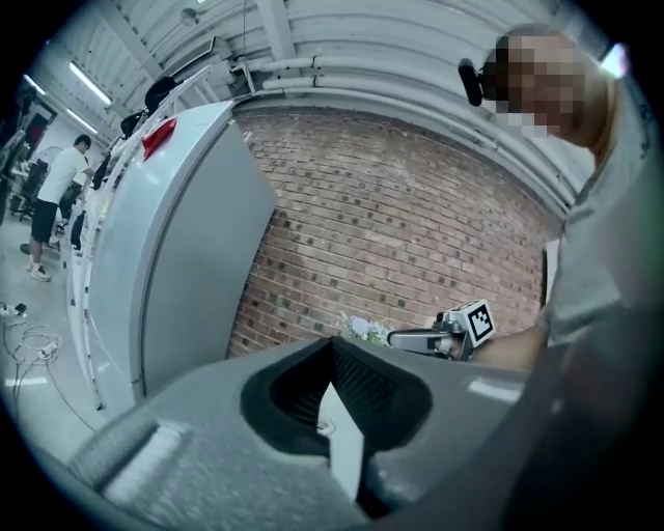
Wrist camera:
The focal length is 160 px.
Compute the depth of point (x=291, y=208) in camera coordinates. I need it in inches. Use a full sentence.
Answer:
Relative to the camera, point (x=291, y=208) sits at a depth of 34.7 in.
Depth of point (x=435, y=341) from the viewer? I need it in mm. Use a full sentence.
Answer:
Seen from the camera, point (x=435, y=341) lies at a depth of 209 mm.
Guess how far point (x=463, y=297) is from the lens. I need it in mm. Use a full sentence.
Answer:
From the lens, point (x=463, y=297) is about 743 mm away.
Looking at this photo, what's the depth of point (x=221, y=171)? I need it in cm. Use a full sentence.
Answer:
The range from the camera to point (x=221, y=171) is 39.2 cm.
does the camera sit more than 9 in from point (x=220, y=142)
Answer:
yes
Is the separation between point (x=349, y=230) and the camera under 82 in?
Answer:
yes
